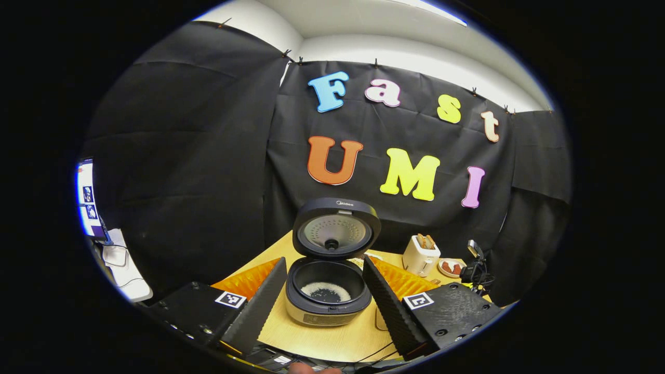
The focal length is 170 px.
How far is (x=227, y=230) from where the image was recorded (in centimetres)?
77.6

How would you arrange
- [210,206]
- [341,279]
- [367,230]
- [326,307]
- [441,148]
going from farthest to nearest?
[441,148]
[210,206]
[341,279]
[367,230]
[326,307]

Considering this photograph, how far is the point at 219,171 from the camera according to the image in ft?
2.237

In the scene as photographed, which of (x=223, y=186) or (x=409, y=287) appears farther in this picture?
(x=223, y=186)

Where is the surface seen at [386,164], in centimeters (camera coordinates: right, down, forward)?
(31.2, -15.6, 89.7)

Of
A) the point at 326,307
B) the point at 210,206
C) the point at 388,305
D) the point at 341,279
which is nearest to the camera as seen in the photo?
the point at 388,305

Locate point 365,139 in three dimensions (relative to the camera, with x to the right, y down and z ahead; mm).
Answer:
(196, -316, 897)

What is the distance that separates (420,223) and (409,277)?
0.933 metres

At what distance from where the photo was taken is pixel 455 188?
81.0 centimetres

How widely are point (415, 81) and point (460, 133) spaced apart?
1.562 ft

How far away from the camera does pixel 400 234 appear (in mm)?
908

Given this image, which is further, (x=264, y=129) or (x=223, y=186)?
(x=264, y=129)

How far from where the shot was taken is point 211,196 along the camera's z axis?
2.181 feet

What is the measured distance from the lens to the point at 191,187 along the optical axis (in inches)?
21.95

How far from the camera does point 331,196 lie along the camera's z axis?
37.33 inches

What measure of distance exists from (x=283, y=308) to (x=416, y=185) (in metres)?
0.935

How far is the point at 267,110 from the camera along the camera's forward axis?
828mm

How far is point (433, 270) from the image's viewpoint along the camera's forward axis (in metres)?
0.619

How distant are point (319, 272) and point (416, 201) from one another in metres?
0.724

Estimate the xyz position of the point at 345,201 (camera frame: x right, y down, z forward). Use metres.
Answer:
(0.031, 0.031, 0.357)

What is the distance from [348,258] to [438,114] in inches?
40.68

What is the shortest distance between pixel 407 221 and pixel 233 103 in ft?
3.973

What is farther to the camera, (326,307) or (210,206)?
(210,206)
